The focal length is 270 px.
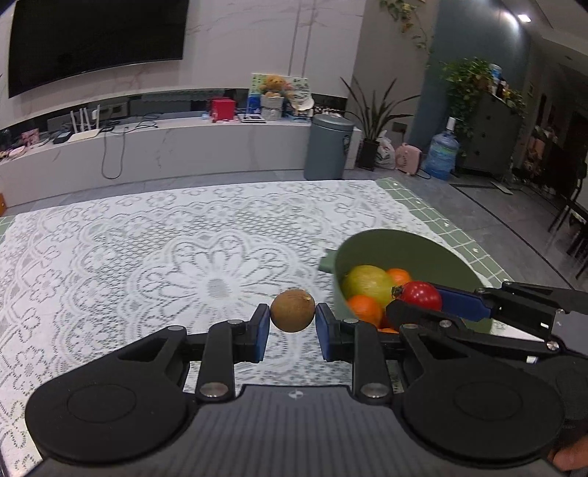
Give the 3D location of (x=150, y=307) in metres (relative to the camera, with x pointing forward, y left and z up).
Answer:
(0.291, 0.174, -0.074)

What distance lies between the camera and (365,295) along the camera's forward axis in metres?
0.287

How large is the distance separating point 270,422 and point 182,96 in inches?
72.84

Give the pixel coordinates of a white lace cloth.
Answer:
(146, 250)

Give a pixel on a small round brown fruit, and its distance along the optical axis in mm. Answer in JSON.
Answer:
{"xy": [293, 310], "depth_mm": 148}

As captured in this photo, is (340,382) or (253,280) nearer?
(340,382)

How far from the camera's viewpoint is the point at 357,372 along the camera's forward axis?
0.229 ft

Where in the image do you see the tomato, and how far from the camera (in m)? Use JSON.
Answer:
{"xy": [421, 295], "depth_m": 0.161}

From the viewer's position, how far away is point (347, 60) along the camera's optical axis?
1638 millimetres

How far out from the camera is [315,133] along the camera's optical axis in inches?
59.25

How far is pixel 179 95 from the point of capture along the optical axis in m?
1.435

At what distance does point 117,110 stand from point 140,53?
0.393 meters

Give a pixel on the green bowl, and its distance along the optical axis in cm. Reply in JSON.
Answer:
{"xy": [430, 252], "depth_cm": 34.4}

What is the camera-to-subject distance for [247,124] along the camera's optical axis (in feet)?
4.805

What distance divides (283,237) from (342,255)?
158mm

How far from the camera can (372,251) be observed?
0.344m

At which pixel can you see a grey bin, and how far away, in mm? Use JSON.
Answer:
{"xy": [330, 146], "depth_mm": 1499}

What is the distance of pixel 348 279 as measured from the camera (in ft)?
1.016

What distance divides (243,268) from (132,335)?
0.176 metres

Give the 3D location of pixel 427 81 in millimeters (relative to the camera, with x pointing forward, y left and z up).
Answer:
(1925, -1182, 1465)

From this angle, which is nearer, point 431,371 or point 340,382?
point 431,371
